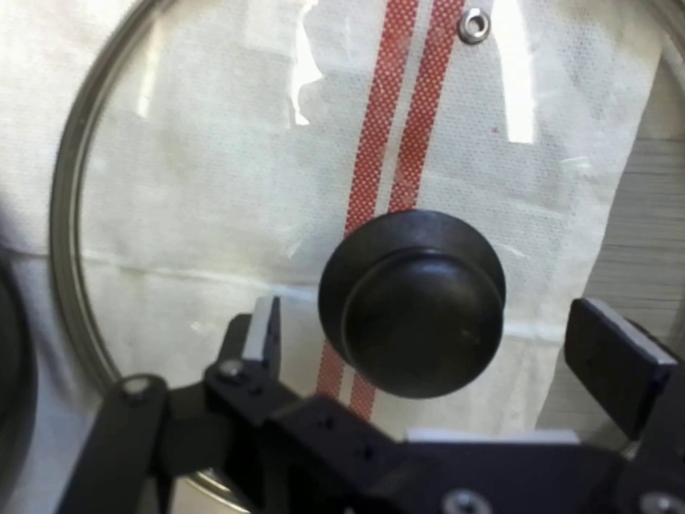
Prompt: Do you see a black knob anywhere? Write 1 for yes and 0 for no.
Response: 1

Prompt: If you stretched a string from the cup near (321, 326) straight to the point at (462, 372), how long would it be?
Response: not in the image

